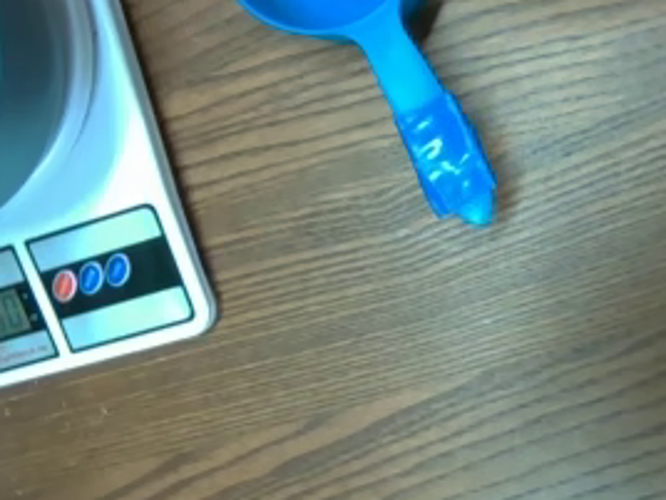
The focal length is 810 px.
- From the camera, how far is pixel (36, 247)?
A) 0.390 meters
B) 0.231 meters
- A) 0.390 meters
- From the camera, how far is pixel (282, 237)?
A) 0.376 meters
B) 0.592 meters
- A) 0.376 meters
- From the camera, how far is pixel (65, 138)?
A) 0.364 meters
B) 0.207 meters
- A) 0.364 meters
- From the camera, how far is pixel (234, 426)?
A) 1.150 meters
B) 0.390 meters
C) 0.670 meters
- B) 0.390 meters
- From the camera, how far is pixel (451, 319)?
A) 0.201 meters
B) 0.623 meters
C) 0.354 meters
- C) 0.354 meters
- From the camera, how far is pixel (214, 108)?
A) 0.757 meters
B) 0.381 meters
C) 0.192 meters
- B) 0.381 meters
